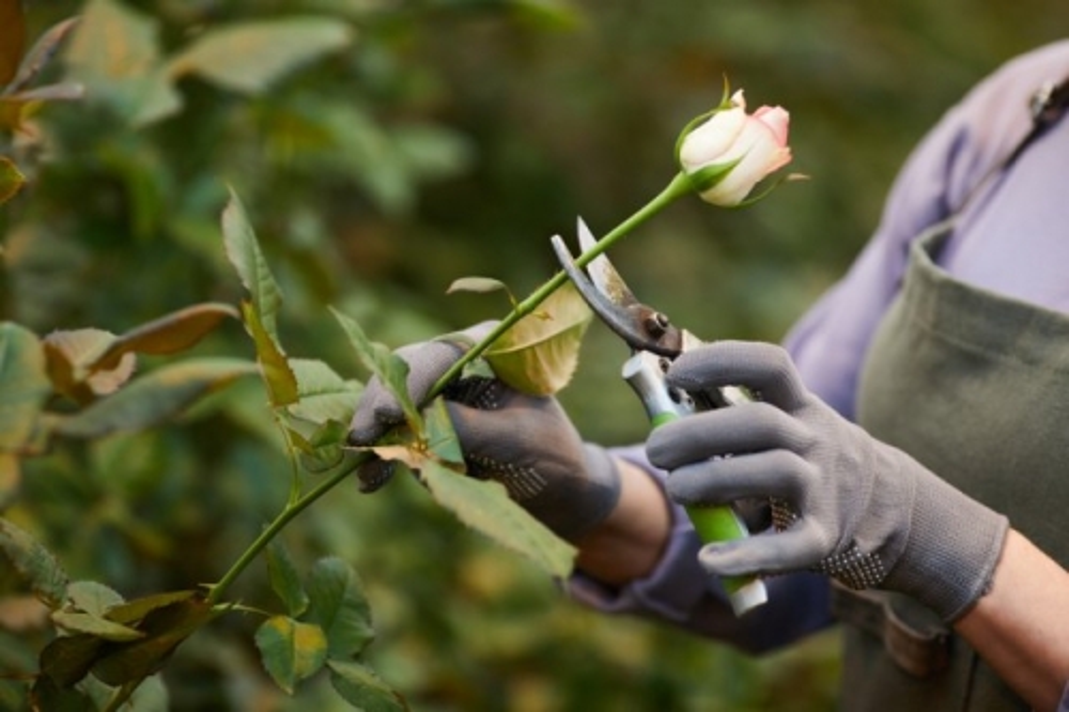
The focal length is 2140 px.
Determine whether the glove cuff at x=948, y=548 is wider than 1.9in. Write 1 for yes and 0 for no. 1
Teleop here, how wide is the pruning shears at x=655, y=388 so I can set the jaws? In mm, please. Around 48mm across.
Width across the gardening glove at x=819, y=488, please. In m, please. My estimate is 0.083m.
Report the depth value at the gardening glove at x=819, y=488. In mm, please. About 995mm.
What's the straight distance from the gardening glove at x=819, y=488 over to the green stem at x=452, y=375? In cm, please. Best guess: 17.9cm.
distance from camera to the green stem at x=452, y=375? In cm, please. About 99.8cm.
